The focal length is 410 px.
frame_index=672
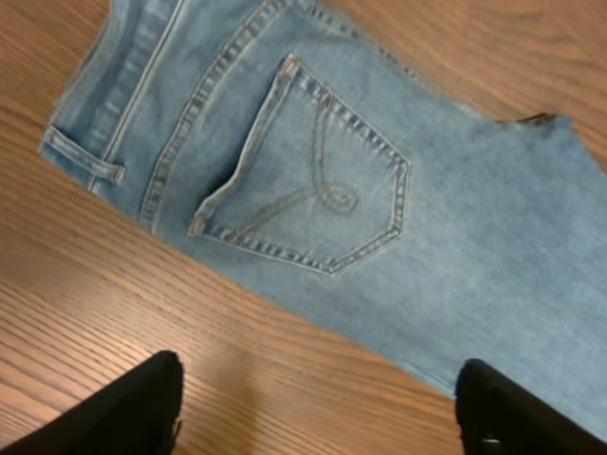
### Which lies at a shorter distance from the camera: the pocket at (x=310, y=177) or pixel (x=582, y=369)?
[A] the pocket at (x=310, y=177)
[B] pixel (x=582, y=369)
A

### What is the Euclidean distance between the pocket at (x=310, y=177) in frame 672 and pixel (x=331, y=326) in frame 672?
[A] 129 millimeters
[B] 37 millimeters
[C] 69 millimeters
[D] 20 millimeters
A

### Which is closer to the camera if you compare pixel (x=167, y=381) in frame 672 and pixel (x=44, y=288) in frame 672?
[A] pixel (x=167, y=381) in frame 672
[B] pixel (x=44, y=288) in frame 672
A

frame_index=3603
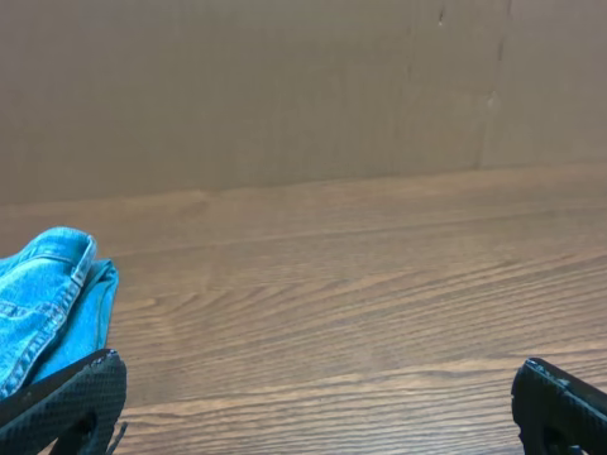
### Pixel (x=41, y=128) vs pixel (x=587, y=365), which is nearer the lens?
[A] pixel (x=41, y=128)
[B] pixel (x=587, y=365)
B

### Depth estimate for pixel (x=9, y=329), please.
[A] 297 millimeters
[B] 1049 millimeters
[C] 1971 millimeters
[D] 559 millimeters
A

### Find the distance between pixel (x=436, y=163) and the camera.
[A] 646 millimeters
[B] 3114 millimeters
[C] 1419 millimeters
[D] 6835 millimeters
A

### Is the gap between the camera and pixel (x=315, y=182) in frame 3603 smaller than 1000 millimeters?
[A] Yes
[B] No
A

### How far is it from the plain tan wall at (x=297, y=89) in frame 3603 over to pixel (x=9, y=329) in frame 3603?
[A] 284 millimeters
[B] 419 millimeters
B

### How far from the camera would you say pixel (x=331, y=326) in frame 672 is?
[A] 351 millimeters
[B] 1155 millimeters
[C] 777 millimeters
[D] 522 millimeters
A

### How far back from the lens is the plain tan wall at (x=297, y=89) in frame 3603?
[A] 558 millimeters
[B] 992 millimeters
A

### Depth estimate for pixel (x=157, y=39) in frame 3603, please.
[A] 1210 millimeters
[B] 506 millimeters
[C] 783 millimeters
B

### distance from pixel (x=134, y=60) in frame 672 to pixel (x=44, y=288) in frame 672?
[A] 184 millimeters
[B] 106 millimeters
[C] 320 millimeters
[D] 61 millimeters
A

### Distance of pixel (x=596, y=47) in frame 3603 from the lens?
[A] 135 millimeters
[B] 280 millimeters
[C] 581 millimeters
C

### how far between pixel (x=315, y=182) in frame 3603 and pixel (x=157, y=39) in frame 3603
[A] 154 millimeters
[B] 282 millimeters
B

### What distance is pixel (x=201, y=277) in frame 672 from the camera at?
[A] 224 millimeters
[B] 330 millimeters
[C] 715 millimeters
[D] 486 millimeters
B

